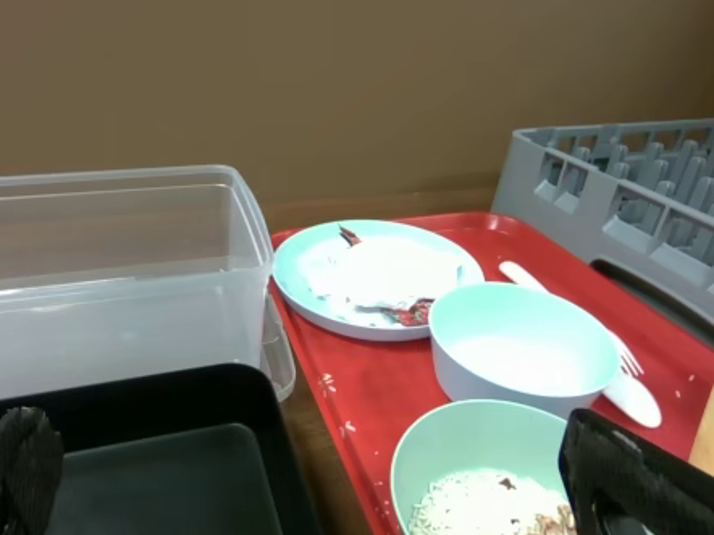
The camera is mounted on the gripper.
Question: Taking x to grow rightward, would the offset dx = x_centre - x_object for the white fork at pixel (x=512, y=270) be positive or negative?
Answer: Negative

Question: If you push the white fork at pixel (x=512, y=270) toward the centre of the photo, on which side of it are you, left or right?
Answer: Right

